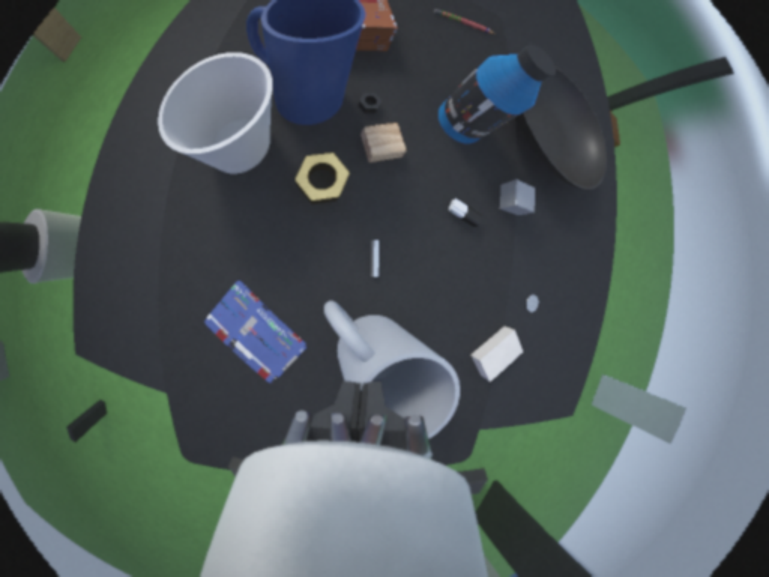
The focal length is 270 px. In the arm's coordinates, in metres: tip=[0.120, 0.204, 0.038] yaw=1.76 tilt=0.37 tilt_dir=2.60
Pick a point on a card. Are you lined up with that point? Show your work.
Card: pixel (254, 332)
Spot straight below the gripper: (339, 331)
Gap right in the picture: about -0.078 m
Gap up in the picture: about 0.001 m
Picture right, in the arm's axes = (cos(yaw), sin(yaw)) = (cos(1.76), sin(1.76)) = (-0.188, 0.982)
Picture up, in the arm's axes = (-sin(yaw), cos(yaw)) = (-0.982, -0.188)
Move = gap right * picture right + gap up * picture up = -0.078 * (-0.188, 0.982) + 0.001 * (-0.982, -0.188) = (0.014, -0.077) m
New position = tip + move = (0.120, 0.204) + (0.014, -0.077) = (0.134, 0.127) m
Length of the move = sqrt(0.014^2 + (-0.077)^2) = 0.078 m
Lined up (within 0.02 m)? 0.078 >= 0.02, so no
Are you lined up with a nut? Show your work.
Nut: pixel (326, 166)
Spot straight below the gripper: (339, 331)
Gap right in the picture: about -0.013 m
Gap up in the picture: about 0.146 m
Picture right, in the arm's axes = (cos(yaw), sin(yaw)) = (cos(1.76), sin(1.76)) = (-0.188, 0.982)
Picture up, in the arm's axes = (-sin(yaw), cos(yaw)) = (-0.982, -0.188)
Move = gap right * picture right + gap up * picture up = -0.013 * (-0.188, 0.982) + 0.146 * (-0.982, -0.188) = (-0.141, -0.040) m
New position = tip + move = (0.120, 0.204) + (-0.141, -0.040) = (-0.021, 0.164) m
Length of the move = sqrt((-0.141)^2 + (-0.040)^2) = 0.147 m
Lined up (within 0.02 m)? 0.147 >= 0.02, so no
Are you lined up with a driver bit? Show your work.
Driver bit: pixel (374, 257)
Spot straight below the gripper: (339, 331)
Gap right in the picture: about 0.032 m
Gap up in the picture: about 0.066 m
Picture right, in the arm's axes = (cos(yaw), sin(yaw)) = (cos(1.76), sin(1.76)) = (-0.188, 0.982)
Picture up, in the arm's axes = (-sin(yaw), cos(yaw)) = (-0.982, -0.188)
Move = gap right * picture right + gap up * picture up = 0.032 * (-0.188, 0.982) + 0.066 * (-0.982, -0.188) = (-0.071, 0.019) m
New position = tip + move = (0.120, 0.204) + (-0.071, 0.019) = (0.049, 0.223) m
Length of the move = sqrt((-0.071)^2 + 0.019^2) = 0.073 m
Lined up (within 0.02 m)? 0.073 >= 0.02, so no
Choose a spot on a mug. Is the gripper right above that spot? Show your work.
Mug: pixel (403, 377)
Spot straight below the gripper: (339, 331)
Gap right in the picture: about 0.053 m
Gap up in the picture: about -0.040 m
Picture right, in the arm's axes = (cos(yaw), sin(yaw)) = (cos(1.76), sin(1.76)) = (-0.188, 0.982)
Picture up, in the arm's axes = (-sin(yaw), cos(yaw)) = (-0.982, -0.188)
Move = gap right * picture right + gap up * picture up = 0.053 * (-0.188, 0.982) + (-0.040) * (-0.982, -0.188) = (0.029, 0.060) m
New position = tip + move = (0.120, 0.204) + (0.029, 0.060) = (0.149, 0.264) m
Length of the move = sqrt(0.029^2 + 0.060^2) = 0.067 m
Lined up (within 0.02 m)? 0.067 >= 0.02, so no
